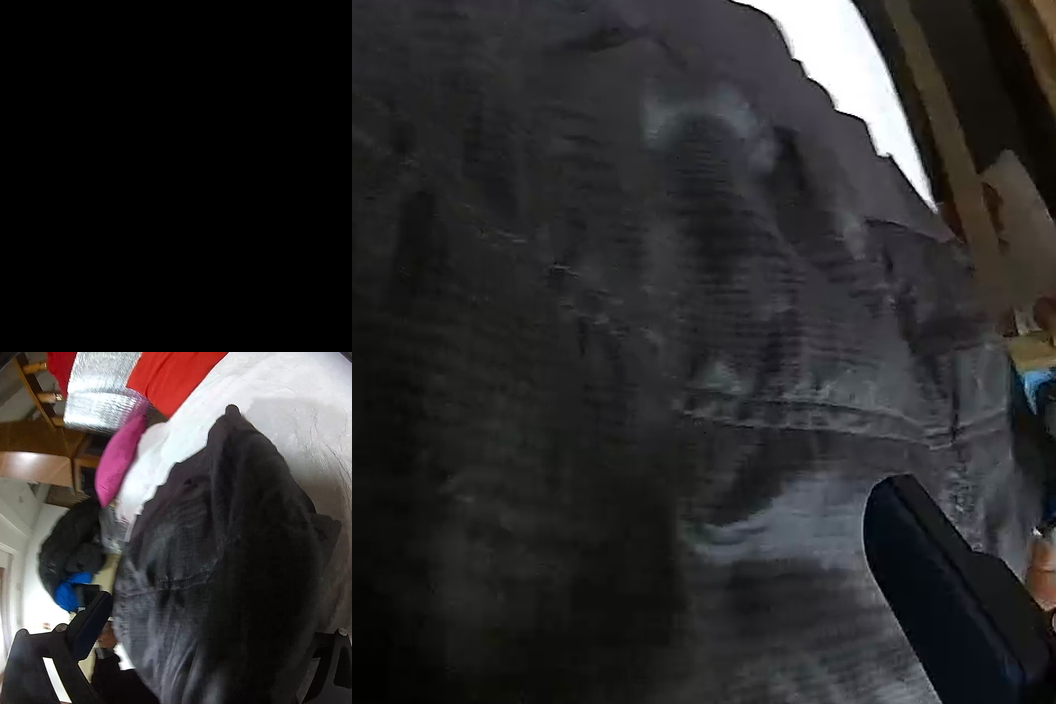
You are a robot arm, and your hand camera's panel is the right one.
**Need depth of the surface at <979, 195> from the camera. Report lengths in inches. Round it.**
That's 37in.

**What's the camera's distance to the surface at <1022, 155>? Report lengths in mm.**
Approximately 945mm.

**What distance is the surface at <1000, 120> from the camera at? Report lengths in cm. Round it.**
Estimated at 96cm.

